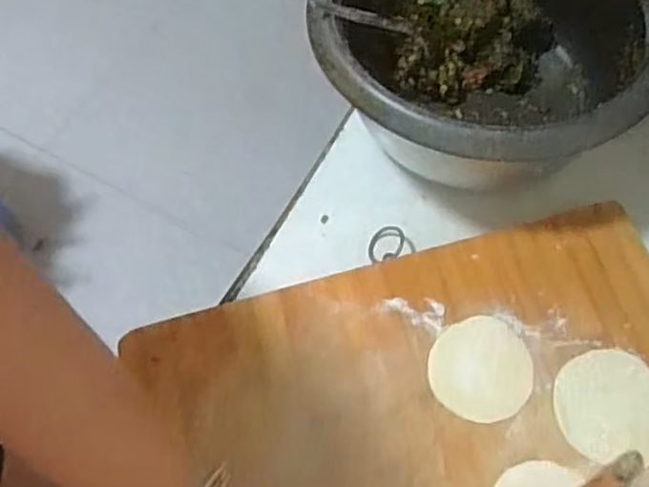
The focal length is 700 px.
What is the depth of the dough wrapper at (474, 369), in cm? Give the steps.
Edge pixels: (480, 315), (480, 424)
True size ≈ 7.1 cm
Apparent size = 424 - 315 = 109 px
Distance = focal length × true size / apparent size = 700 × 7.1 / 109 = 45.6 cm
